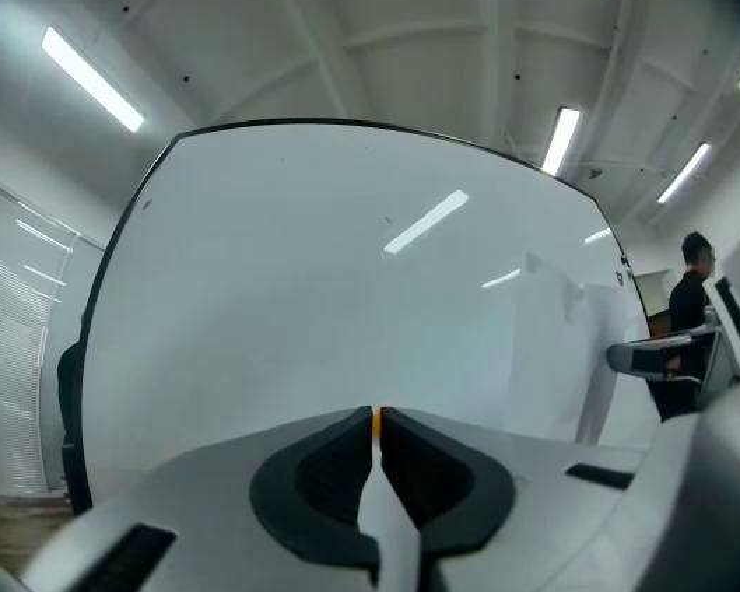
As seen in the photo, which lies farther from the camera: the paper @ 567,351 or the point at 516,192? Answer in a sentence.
I'd go with the point at 516,192.

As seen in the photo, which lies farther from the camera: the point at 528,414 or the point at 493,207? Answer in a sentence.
I'd go with the point at 493,207.

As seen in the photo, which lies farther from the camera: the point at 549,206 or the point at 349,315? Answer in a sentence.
I'd go with the point at 549,206.

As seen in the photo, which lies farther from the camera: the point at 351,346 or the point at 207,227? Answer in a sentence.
I'd go with the point at 207,227.

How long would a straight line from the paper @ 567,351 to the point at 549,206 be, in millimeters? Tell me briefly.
Looks like 342 mm.

